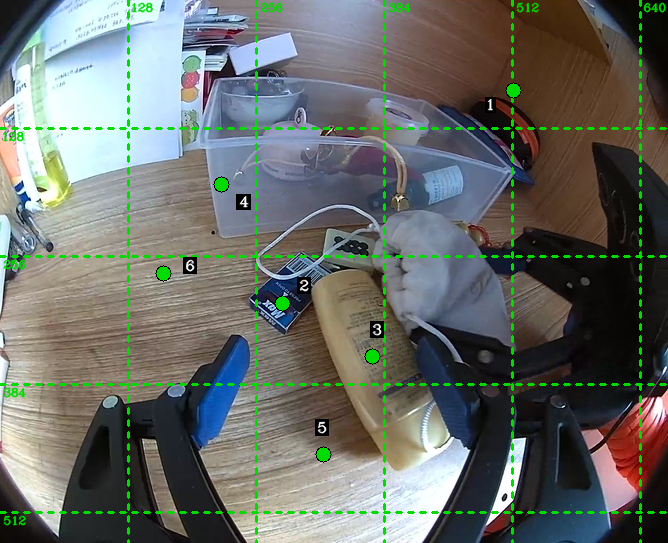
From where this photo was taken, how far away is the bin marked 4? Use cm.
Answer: It's 12.4 cm away.
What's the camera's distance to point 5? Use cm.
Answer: Maybe 9.8 cm.
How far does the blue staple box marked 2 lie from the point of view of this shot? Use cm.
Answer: Around 13.6 cm.
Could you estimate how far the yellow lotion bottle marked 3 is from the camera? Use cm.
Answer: It's 11.0 cm away.
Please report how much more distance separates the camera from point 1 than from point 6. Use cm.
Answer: Something like 19.1 cm.
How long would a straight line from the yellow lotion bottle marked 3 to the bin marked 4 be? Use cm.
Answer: Around 11.6 cm.
